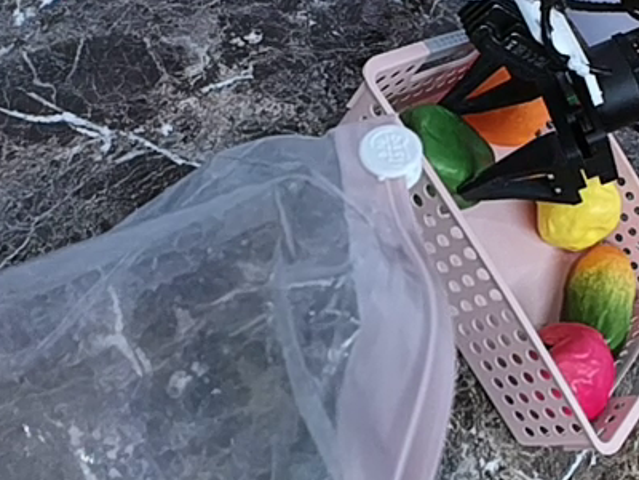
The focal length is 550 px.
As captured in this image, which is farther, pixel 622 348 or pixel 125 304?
pixel 622 348

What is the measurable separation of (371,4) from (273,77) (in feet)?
0.465

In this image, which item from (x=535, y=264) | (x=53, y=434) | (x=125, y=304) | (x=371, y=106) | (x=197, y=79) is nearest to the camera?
(x=53, y=434)

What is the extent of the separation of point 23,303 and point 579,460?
1.372ft

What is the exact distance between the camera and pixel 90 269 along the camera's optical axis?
29.5 centimetres

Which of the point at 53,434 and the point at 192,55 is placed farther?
the point at 192,55

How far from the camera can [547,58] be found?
0.260m

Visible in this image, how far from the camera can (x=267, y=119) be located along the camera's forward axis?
38.0 cm

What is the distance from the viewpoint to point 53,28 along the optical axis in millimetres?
337

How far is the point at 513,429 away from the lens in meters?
0.362

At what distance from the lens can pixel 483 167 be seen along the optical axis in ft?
1.160

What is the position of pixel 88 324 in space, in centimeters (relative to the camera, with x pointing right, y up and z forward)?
(-12.9, -4.5, 28.5)

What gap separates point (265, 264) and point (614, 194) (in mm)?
284

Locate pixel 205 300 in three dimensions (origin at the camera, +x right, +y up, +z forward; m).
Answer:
(-0.068, -0.035, 0.318)

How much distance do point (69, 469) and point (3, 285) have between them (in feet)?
0.347

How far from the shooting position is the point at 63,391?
267 millimetres

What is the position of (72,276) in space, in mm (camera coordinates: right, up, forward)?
(-140, -19, 290)

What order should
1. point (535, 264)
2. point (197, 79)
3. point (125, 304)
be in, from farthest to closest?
point (535, 264)
point (197, 79)
point (125, 304)

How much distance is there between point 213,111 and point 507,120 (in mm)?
226

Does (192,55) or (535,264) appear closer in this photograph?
(192,55)

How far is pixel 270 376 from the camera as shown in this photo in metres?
0.319

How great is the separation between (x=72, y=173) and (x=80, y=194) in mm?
15

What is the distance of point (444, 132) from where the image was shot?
348mm
